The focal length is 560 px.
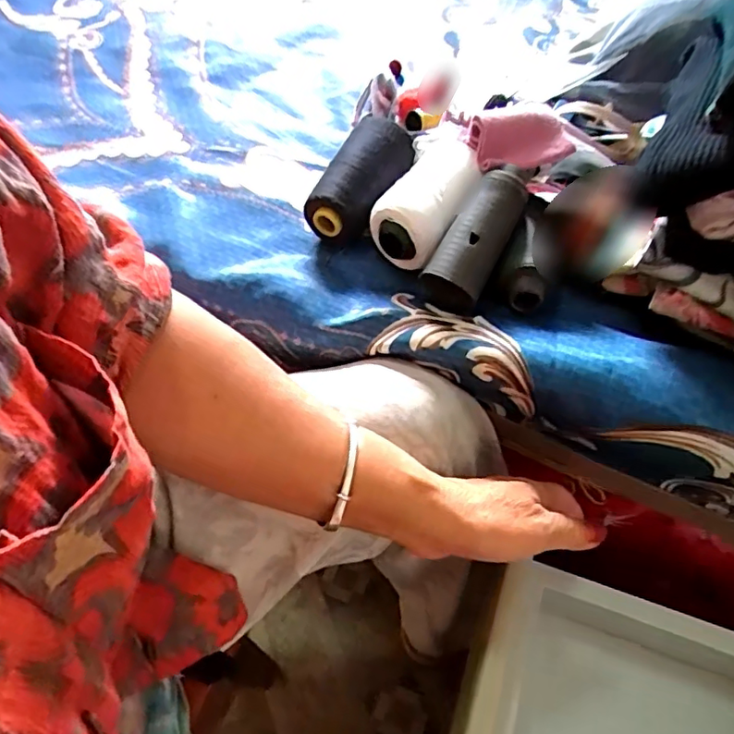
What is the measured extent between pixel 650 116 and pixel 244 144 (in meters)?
0.36

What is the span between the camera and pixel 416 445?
1.136ft

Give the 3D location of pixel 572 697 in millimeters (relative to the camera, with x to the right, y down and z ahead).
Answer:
(188, 303, 510)

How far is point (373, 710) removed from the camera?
63.7 centimetres

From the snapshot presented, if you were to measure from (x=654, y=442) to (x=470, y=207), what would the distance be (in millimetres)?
193

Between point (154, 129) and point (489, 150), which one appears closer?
point (489, 150)

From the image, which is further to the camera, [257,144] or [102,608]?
[257,144]

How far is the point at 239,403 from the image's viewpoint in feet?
0.96

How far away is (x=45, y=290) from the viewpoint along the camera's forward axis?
0.22 metres

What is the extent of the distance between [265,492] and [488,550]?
12.9cm

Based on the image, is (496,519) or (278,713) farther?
(278,713)

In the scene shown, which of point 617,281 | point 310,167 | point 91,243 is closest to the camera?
point 91,243

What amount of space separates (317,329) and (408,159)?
171 millimetres

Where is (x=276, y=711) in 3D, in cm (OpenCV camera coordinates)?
(-10.6, 40.3, 65.3)

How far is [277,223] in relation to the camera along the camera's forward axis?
0.46 m

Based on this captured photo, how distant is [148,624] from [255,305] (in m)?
0.22

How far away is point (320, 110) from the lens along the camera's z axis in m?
0.55

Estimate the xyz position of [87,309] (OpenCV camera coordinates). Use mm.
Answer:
(-120, -25, 238)

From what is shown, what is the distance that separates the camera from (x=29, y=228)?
8.46 inches

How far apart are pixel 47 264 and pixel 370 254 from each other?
26.0 cm

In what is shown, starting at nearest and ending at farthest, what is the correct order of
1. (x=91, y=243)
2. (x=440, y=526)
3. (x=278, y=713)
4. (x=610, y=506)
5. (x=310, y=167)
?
1. (x=91, y=243)
2. (x=440, y=526)
3. (x=610, y=506)
4. (x=310, y=167)
5. (x=278, y=713)

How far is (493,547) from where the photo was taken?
0.31 meters

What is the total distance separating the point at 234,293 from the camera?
41.7 centimetres
